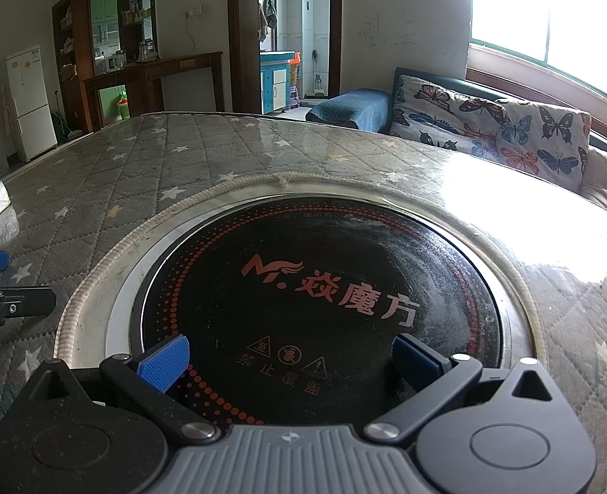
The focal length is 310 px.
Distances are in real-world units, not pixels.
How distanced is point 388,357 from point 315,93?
444.7 centimetres

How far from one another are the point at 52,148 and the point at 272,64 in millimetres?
2792

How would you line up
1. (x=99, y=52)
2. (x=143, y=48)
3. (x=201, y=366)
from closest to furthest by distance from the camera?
(x=201, y=366) → (x=143, y=48) → (x=99, y=52)

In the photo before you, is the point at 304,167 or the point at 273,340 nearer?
the point at 273,340

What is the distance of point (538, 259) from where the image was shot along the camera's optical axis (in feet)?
0.71

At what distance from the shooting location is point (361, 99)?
1362 mm

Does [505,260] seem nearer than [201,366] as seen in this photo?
No

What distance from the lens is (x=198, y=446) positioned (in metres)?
0.05

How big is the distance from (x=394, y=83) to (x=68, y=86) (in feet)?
13.55

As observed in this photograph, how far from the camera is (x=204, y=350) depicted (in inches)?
5.94

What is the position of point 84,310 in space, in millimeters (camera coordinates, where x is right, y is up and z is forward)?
(-143, -40, 164)

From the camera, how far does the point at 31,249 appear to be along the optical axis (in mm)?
213

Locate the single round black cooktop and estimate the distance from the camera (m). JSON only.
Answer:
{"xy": [320, 292], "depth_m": 0.187}

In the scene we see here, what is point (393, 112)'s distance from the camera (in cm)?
153.9

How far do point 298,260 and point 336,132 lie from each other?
0.30m

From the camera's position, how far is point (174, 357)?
4.37 inches

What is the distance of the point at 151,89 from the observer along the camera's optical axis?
1.68m

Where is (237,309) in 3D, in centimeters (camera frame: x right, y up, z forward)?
(-3.8, -3.6, 17.5)
